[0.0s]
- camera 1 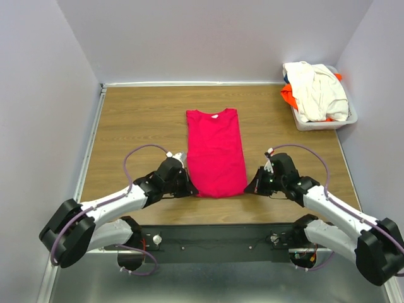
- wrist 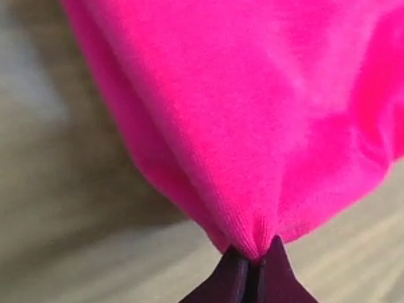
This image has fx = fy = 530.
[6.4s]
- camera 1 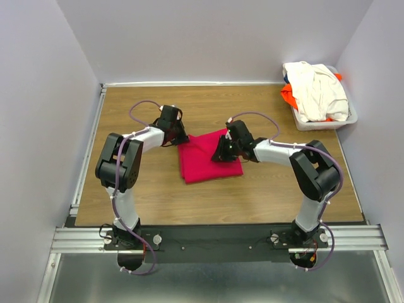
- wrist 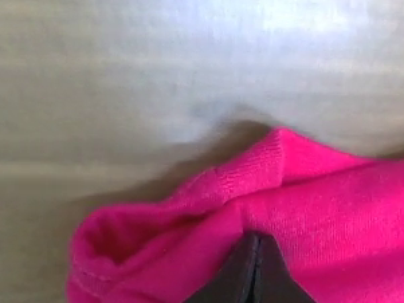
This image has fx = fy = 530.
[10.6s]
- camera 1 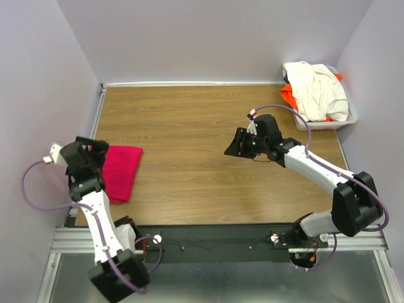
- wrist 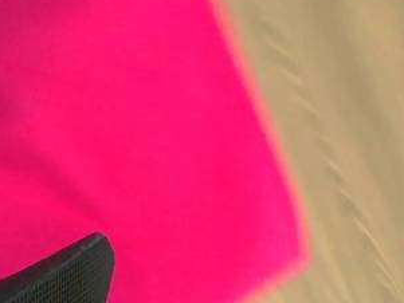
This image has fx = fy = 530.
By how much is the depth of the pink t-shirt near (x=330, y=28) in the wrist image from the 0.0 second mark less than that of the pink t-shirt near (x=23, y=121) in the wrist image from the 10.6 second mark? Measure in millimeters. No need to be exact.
77 millimetres
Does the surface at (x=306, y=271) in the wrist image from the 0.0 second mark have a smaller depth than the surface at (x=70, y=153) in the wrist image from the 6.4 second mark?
nope
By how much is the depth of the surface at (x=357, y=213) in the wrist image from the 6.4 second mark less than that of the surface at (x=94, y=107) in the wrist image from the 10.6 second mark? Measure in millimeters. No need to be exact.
113 millimetres
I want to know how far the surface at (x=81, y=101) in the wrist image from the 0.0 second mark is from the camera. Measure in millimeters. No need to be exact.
approx. 151 millimetres
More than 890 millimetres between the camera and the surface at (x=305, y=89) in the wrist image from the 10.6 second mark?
nope
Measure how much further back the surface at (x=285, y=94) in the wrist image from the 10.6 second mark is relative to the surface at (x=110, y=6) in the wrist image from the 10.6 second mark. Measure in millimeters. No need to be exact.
approx. 98 millimetres
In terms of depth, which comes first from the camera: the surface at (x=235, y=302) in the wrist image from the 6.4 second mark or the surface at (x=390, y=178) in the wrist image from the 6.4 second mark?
the surface at (x=235, y=302) in the wrist image from the 6.4 second mark
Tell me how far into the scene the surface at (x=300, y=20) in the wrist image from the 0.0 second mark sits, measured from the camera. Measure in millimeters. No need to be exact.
approx. 170 millimetres
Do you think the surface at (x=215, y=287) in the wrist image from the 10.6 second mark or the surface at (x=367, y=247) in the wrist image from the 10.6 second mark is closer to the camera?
the surface at (x=215, y=287) in the wrist image from the 10.6 second mark
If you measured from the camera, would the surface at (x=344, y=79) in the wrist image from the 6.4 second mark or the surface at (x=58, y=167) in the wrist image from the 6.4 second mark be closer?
the surface at (x=58, y=167) in the wrist image from the 6.4 second mark
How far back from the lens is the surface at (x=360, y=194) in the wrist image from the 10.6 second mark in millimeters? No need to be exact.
approx. 415 millimetres
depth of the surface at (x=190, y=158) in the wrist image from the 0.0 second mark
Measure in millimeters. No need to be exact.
approx. 144 millimetres
